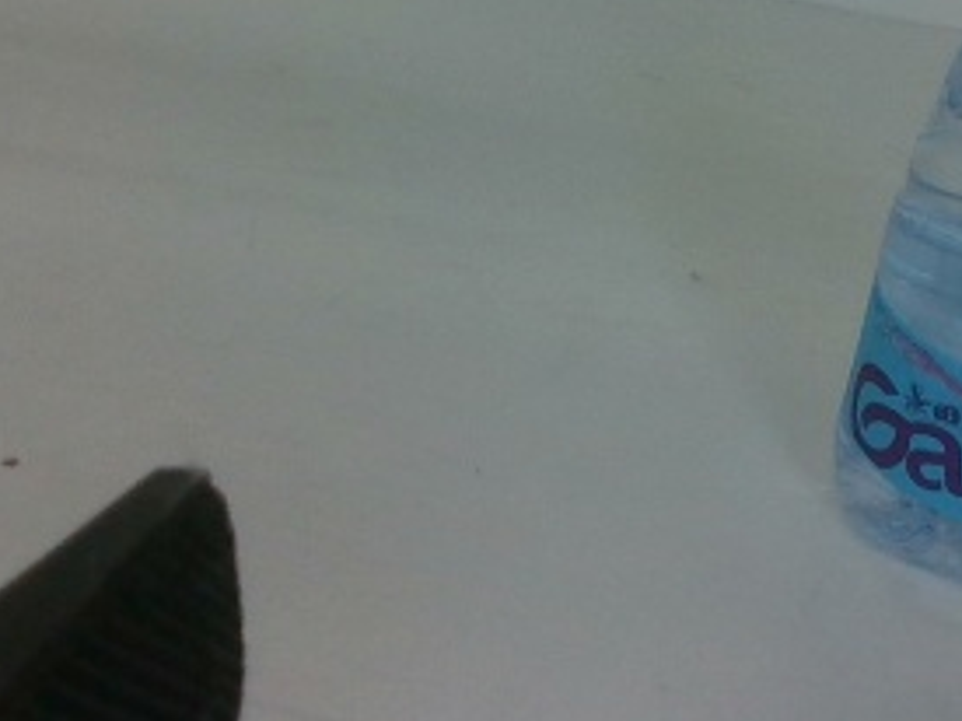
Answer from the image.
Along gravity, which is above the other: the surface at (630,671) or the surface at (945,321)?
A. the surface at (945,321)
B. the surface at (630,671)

A. the surface at (945,321)

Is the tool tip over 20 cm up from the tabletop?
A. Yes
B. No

B. No

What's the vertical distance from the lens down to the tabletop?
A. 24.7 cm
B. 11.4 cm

A. 24.7 cm

